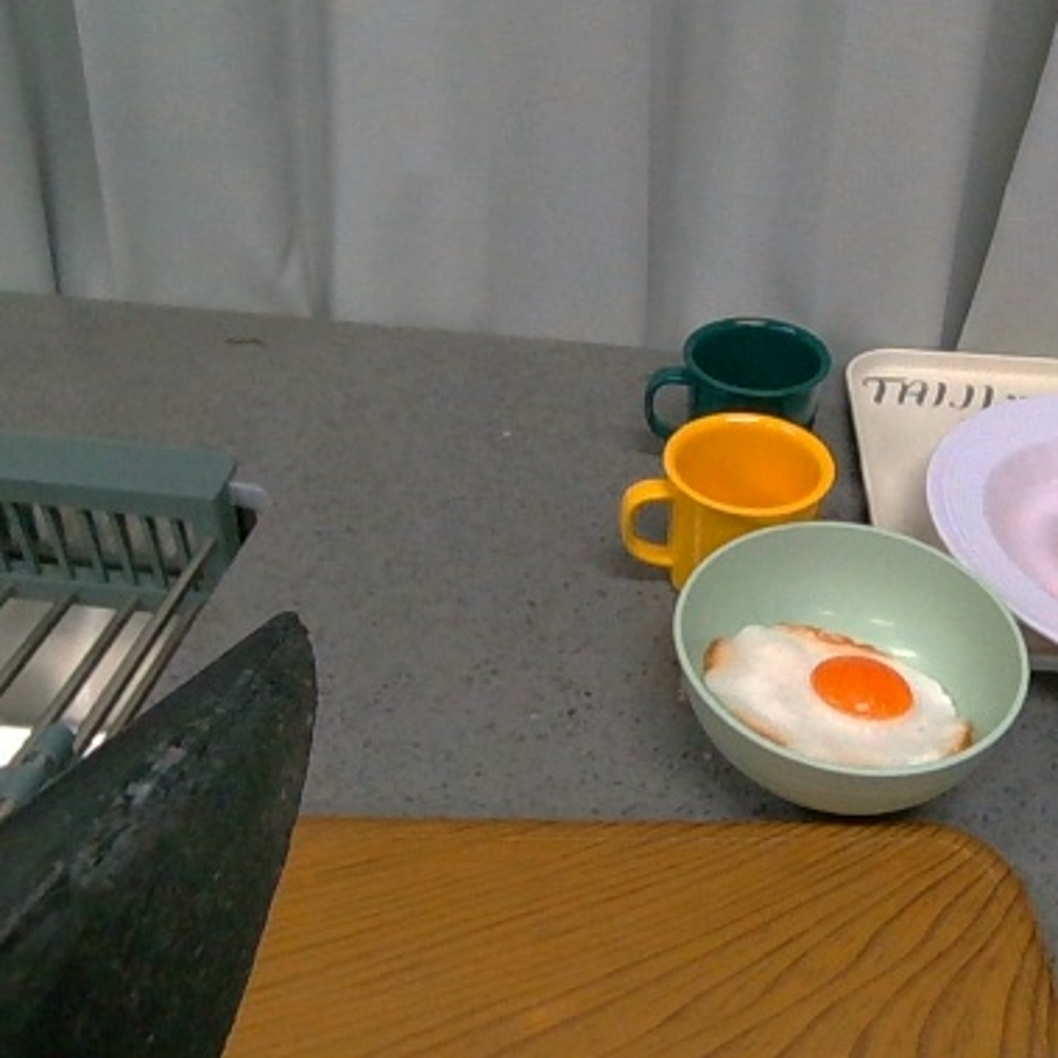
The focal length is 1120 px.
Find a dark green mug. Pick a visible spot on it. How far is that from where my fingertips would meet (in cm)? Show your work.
Where the fingertips would meet: pixel (780, 654), depth ≈ 10.2 cm
Dark green mug: pixel (741, 364), depth ≈ 60.3 cm
Forward = object depth - fingertip depth = 60.3 - 10.2 = 50.1 cm
Right of the fingertips ≈ 2.9 cm
Down from the fingertips ≈ -6.6 cm
Distance = √(forward² + right² + down²) = √(50.1² + 2.9² + (-6.6)²) = 50.6 cm
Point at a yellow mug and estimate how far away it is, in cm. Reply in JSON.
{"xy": [741, 470], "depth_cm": 52.3}
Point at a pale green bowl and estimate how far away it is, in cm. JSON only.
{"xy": [858, 582], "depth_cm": 47.4}
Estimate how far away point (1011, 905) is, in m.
0.378
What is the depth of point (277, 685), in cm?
8.9
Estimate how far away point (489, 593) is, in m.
0.517
